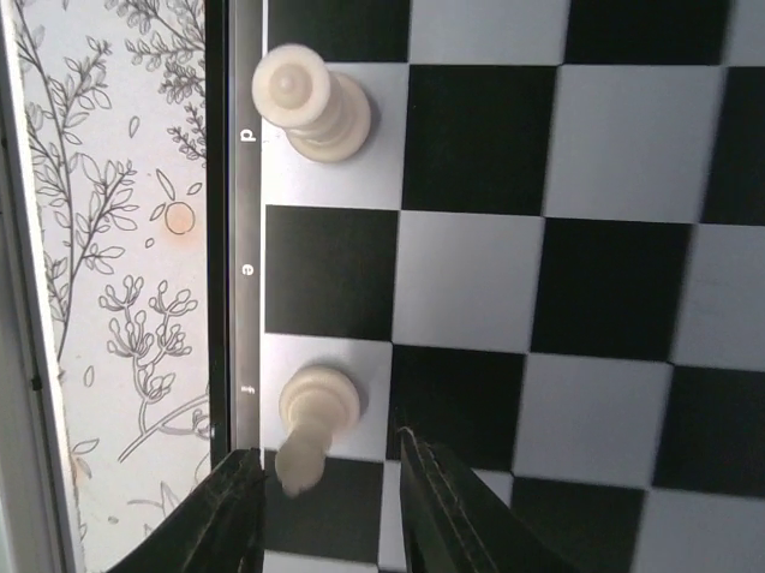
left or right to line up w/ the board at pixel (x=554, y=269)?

right

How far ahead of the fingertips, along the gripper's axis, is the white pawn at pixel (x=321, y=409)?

around 24 millimetres

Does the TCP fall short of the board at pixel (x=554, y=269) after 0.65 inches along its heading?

yes

